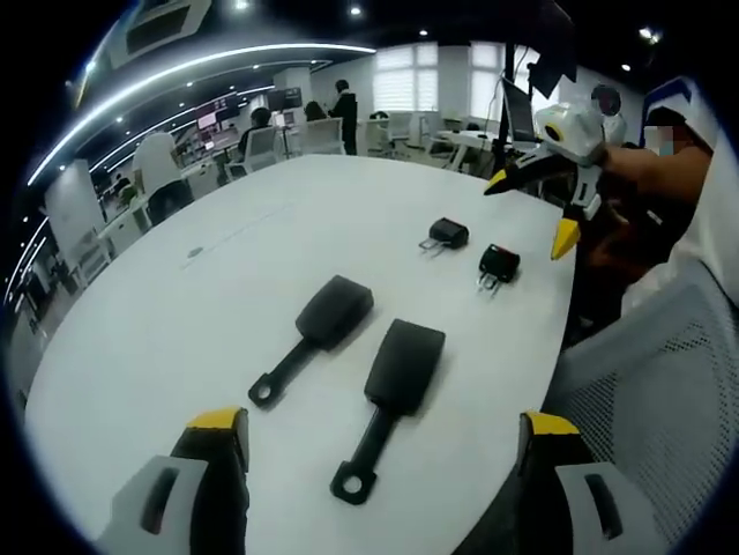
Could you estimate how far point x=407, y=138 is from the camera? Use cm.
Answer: approx. 333.5cm
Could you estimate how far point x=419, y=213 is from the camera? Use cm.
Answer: approx. 42.7cm
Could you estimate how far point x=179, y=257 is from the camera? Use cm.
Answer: approx. 37.9cm
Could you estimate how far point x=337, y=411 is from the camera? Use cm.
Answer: approx. 18.6cm
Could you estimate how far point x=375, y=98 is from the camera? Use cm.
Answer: approx. 391.3cm
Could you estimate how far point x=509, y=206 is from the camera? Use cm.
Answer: approx. 47.2cm
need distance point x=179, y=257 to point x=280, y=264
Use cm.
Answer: approx. 27.6cm
